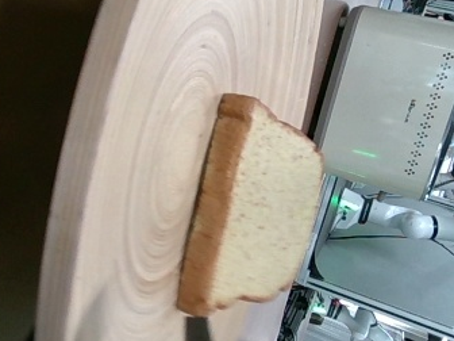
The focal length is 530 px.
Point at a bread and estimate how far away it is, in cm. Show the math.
Pixel: (256, 206)
Opposite edges: (233, 302), (277, 120)
Size in pixels = sqrt((277 - 233)^2 + (302 - 120)^2) = 187 px
Actual size ≈ 9.2 cm
Depth = focal length * actual size / size in pixels = 530 * 9.2 / 187 = 26.1 cm
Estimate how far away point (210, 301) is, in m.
0.24
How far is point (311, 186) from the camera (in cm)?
29.6
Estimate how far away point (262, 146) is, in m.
0.25
